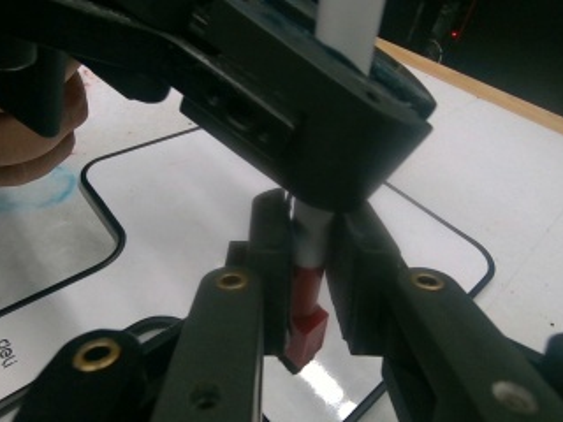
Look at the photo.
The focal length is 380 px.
<question>Which one is more in the foreground, the point at <489, 74> or the point at <164, 232>? Tell me briefly.</question>
<answer>The point at <164, 232>, I think.</answer>
<question>Distance of the point at <335, 199> from the lens? Tell me briefly.</question>
<answer>About 7.0 cm.</answer>
<question>What depth would a depth sensor at the camera report for the point at <37, 118>? Tell me briefly.</question>
<answer>Approximately 8.4 cm.</answer>
